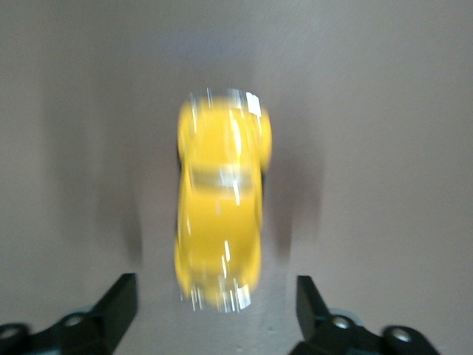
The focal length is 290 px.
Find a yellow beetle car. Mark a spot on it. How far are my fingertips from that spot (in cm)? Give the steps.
Where the fingertips would meet: pixel (219, 282), depth ≈ 16.4 cm
Yellow beetle car: pixel (224, 127), depth ≈ 13.1 cm
Forward = object depth - fingertip depth = 13.1 - 16.4 = -3.3 cm
Right of the fingertips ≈ 0.4 cm
Down from the fingertips ≈ -8.3 cm
Distance = √(forward² + right² + down²) = √((-3.3)² + 0.4² + (-8.3)²) = 8.9 cm
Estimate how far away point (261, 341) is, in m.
0.178
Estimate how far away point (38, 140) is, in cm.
15.7
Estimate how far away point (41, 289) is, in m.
0.167
